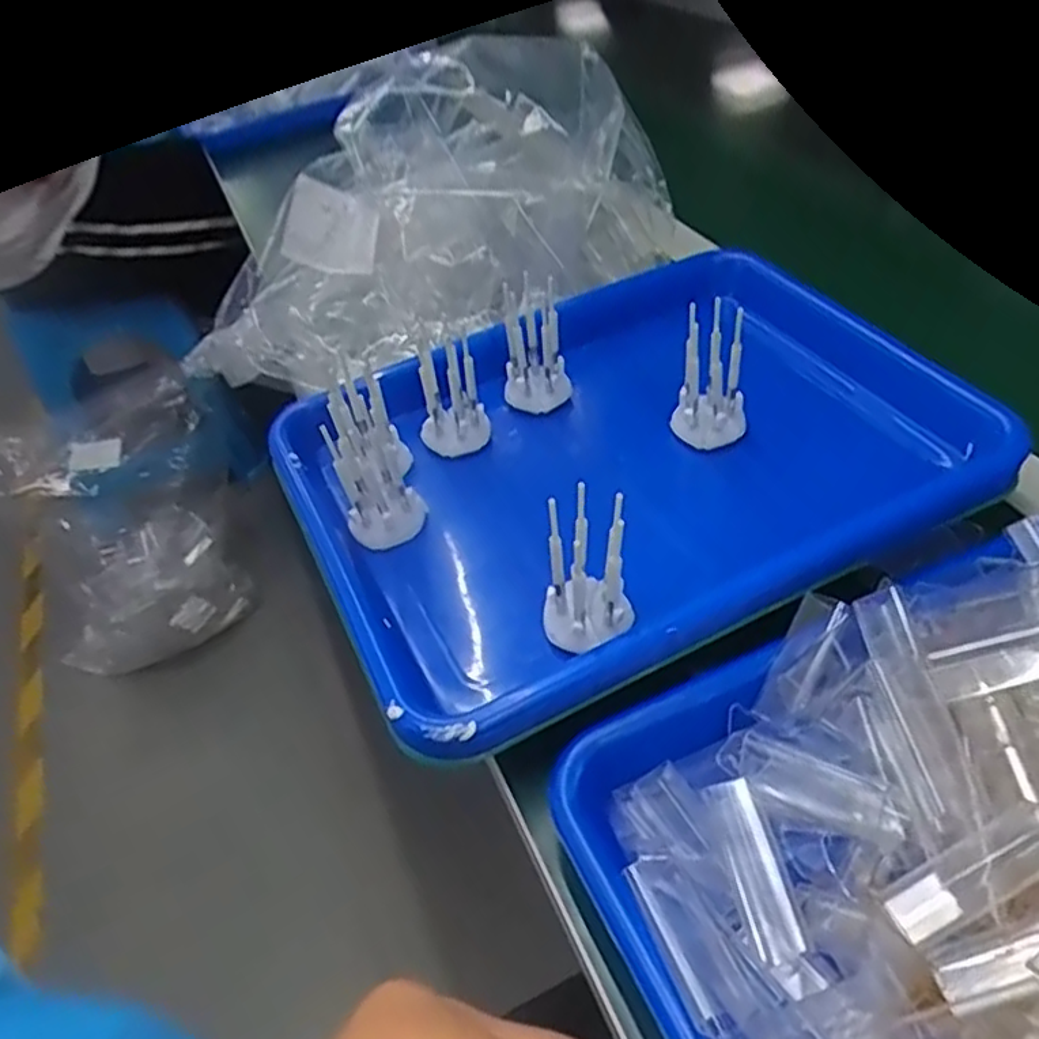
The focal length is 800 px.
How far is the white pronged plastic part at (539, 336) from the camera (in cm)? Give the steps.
Opposite edges: (526, 274), (528, 413)
True size ≈ 8.0 cm
Apparent size = sqrt((528 - 526)^2 + (413 - 274)^2) = 139 px
Depth = focal length * true size / apparent size = 800 * 8.0 / 139 = 46.0 cm
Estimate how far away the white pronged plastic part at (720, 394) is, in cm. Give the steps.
Opposite edges: (714, 299), (713, 451)
True size ≈ 8.1 cm
Apparent size = sqrt((714 - 713)^2 + (451 - 299)^2) = 152 px
Depth = focal length * true size / apparent size = 800 * 8.1 / 152 = 42.6 cm
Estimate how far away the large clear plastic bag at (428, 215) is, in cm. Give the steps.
Opposite edges: (185, 359), (665, 181)
True size ≈ 33.8 cm
Apparent size = sqrt((665 - 185)^2 + (359 - 181)^2) = 512 px
Depth = focal length * true size / apparent size = 800 * 33.8 / 512 = 52.8 cm
